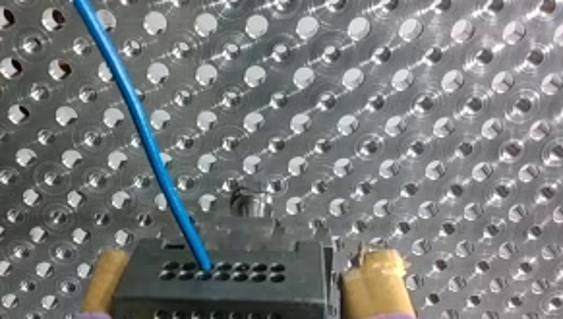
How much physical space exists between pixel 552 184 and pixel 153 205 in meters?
0.178

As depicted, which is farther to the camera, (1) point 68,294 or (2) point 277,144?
(1) point 68,294

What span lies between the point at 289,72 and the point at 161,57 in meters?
0.052

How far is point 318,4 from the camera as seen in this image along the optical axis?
0.230m

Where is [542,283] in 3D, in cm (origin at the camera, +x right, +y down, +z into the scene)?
(12.5, 6.0, 28.8)

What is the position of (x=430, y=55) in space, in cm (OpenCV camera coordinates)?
(5.9, -4.1, 24.0)

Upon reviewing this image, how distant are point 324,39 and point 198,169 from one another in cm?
7.7

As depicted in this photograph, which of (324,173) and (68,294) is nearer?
(324,173)

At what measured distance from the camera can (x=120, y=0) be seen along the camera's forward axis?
0.226 metres

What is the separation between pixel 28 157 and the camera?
251 mm

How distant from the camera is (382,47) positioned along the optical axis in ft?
0.780

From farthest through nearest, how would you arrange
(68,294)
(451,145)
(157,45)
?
(68,294) > (451,145) > (157,45)

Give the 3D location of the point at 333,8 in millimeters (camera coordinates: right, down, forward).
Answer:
(20, -58, 231)

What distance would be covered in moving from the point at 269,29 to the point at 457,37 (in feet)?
0.242

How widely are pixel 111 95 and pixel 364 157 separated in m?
0.112

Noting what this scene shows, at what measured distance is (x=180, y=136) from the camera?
250 mm

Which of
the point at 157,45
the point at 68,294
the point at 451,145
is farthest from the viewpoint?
the point at 68,294

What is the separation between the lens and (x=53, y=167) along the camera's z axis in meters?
0.254

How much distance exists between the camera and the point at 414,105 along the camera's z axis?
248 millimetres

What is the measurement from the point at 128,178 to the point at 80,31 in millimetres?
66

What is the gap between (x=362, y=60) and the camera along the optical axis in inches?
9.43

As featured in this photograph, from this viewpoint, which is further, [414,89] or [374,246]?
[374,246]

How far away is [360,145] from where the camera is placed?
0.836 feet
